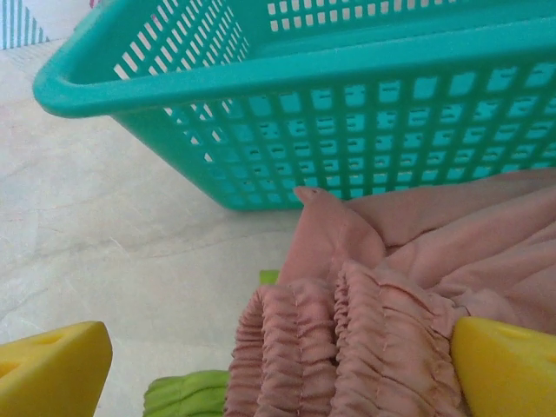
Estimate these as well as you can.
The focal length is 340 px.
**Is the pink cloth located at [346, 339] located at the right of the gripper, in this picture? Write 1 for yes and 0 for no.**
1

